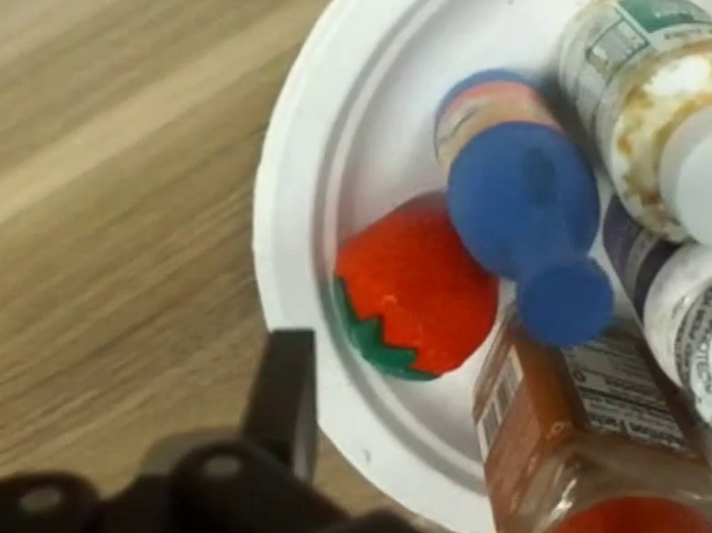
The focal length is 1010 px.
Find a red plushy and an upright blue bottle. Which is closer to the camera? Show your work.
Red plushy: pixel (422, 289), depth ≈ 24.9 cm
Upright blue bottle: pixel (519, 192), depth ≈ 21.4 cm
Compare the depths: 21.4 < 24.9
Answer: upright blue bottle
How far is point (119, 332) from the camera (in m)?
0.303
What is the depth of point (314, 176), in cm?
26.2
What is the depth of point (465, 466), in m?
0.303
